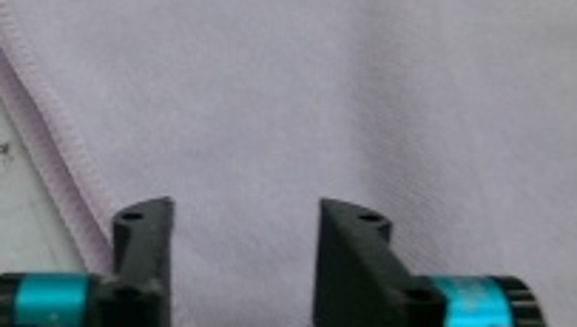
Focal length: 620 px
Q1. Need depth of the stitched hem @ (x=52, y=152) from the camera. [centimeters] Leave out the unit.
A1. 14.6

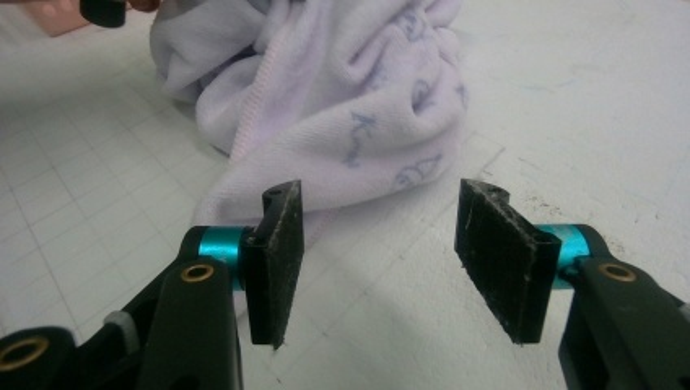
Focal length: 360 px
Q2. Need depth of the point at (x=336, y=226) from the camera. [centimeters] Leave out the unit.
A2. 17.4

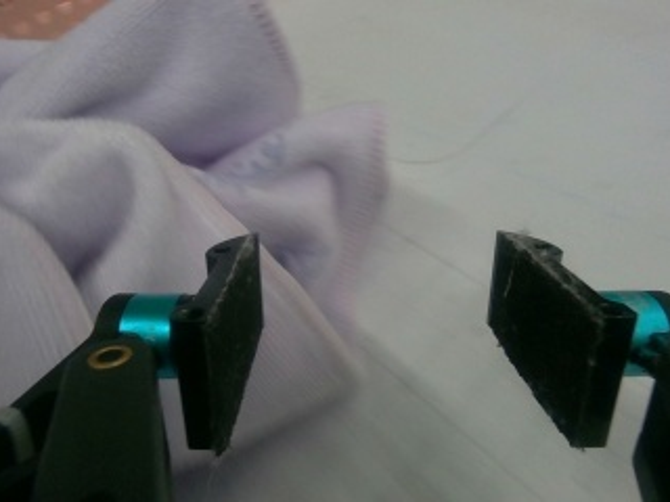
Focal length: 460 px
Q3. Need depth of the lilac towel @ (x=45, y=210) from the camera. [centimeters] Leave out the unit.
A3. 12.4

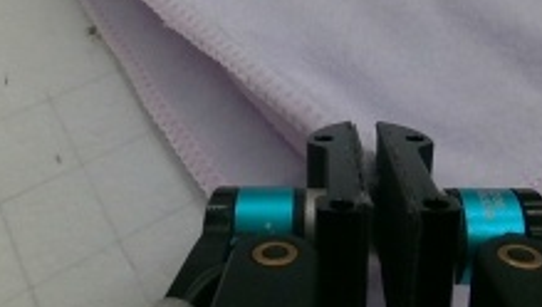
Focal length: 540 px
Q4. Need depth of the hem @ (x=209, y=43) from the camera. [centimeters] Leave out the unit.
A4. 14.6

